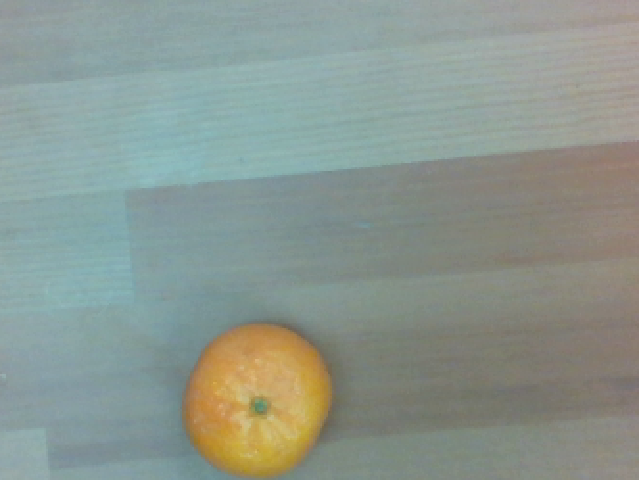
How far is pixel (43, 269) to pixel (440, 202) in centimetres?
Looks like 14.4 centimeters.

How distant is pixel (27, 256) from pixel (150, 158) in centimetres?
Somewhere around 5.6 centimeters.

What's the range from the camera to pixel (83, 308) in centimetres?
Close to 41.1 centimeters.

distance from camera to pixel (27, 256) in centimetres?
41.0 centimeters or so.

